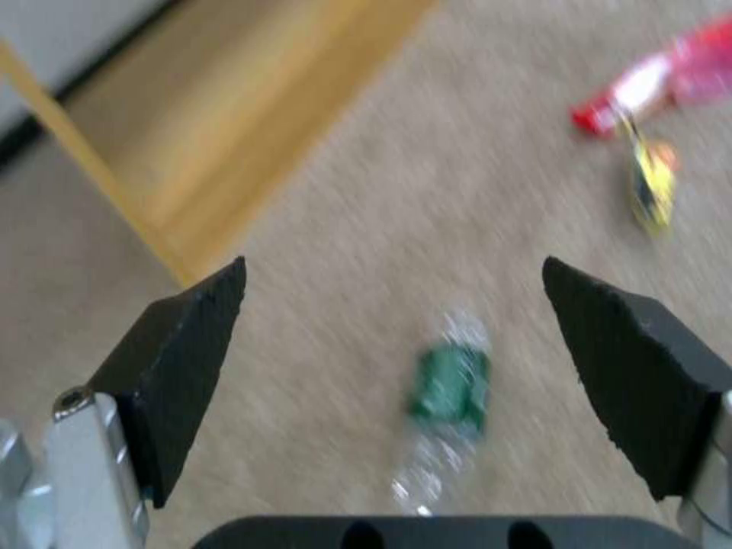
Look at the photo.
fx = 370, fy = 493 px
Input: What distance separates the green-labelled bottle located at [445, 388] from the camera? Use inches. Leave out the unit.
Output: 12.9
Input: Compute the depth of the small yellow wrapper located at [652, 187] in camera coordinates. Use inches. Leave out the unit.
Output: 14.1
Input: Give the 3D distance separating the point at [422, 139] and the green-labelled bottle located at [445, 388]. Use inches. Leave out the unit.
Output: 11.1
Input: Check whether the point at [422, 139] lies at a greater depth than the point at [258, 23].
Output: No
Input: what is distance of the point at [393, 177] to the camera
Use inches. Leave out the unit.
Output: 19.4
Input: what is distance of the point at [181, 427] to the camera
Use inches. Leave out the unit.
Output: 3.3
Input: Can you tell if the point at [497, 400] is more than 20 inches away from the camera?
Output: No
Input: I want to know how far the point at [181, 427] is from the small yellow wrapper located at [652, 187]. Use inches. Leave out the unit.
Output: 17.0
